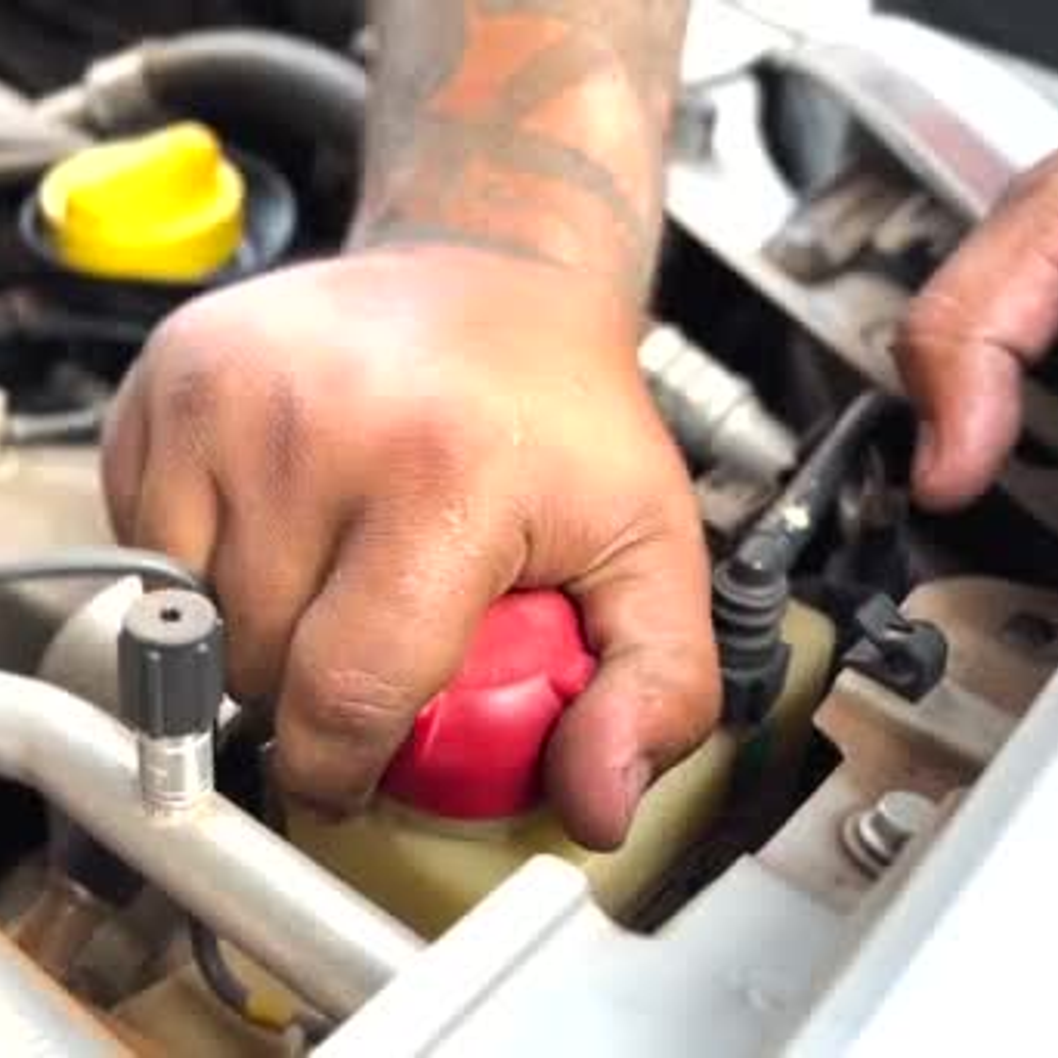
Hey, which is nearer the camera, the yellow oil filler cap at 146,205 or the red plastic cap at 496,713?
the red plastic cap
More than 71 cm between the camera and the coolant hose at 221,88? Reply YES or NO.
YES
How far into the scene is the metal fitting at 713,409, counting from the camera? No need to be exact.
100 cm
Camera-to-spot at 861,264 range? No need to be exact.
104 cm
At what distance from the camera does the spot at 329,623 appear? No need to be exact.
87 cm
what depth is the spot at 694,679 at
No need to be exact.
88 cm
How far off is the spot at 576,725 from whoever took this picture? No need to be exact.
86 cm
